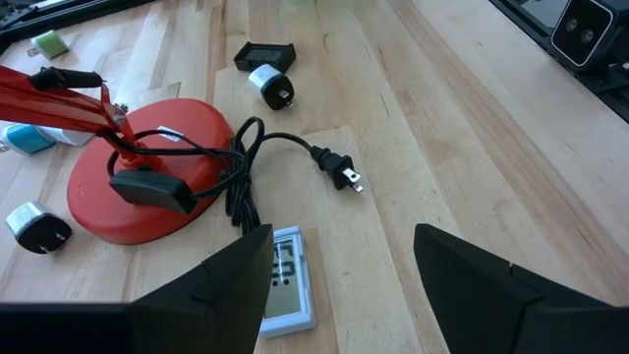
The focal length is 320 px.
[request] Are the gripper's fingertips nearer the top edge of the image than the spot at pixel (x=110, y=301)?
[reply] yes
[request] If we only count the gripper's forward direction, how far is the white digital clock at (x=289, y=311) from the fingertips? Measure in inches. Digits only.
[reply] 1.9
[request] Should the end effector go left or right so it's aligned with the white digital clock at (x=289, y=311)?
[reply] left
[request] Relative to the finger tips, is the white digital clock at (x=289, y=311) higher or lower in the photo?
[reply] lower
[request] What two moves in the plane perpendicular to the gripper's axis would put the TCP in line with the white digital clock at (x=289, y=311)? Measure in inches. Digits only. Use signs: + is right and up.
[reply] -1.0, -3.0
